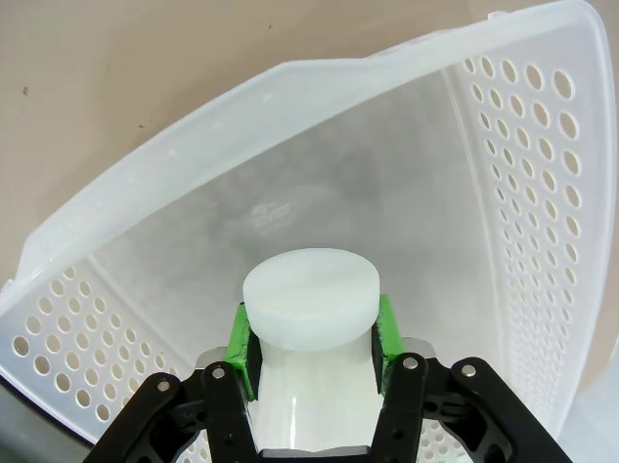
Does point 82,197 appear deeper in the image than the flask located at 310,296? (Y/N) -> N.
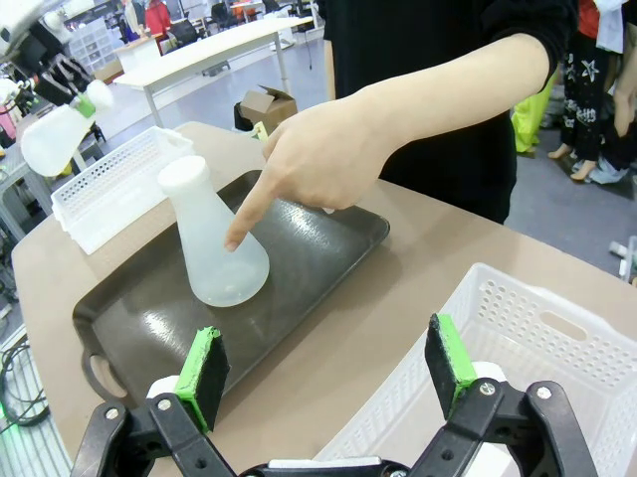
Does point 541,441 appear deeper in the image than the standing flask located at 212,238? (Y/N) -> N.
